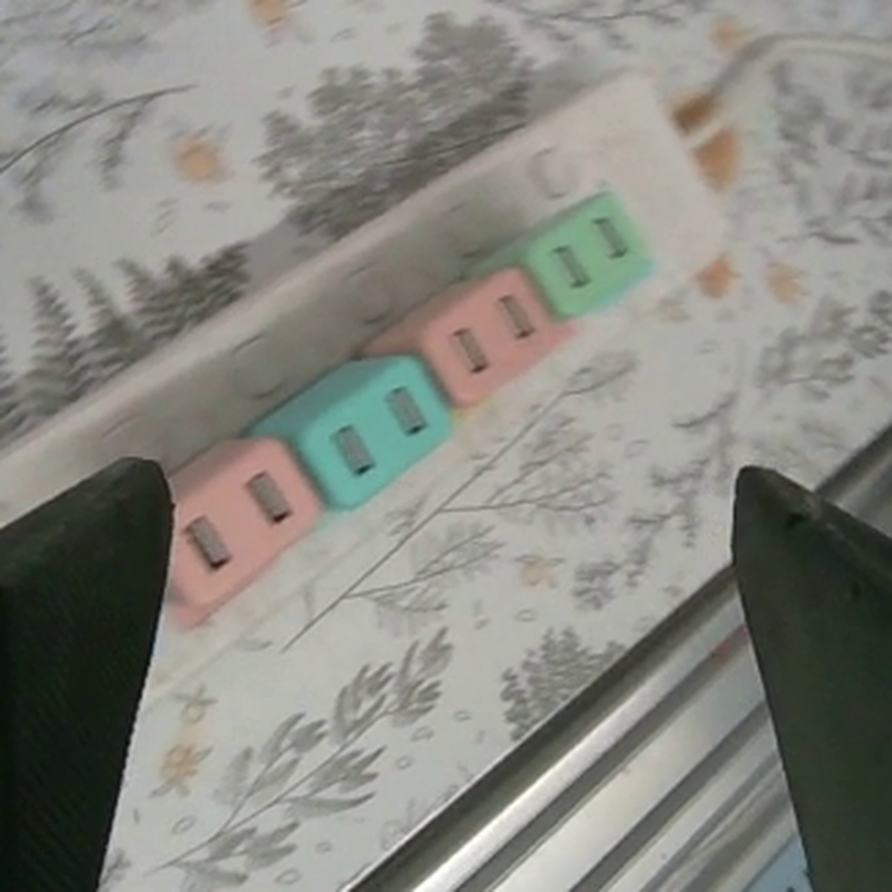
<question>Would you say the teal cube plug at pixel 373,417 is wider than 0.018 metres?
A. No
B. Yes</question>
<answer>B. Yes</answer>
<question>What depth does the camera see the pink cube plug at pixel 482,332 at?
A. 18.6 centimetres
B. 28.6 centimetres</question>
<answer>B. 28.6 centimetres</answer>
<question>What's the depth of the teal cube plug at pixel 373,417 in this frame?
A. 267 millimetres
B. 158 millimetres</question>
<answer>A. 267 millimetres</answer>
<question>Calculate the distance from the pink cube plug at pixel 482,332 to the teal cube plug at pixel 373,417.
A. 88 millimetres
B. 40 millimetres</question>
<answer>B. 40 millimetres</answer>
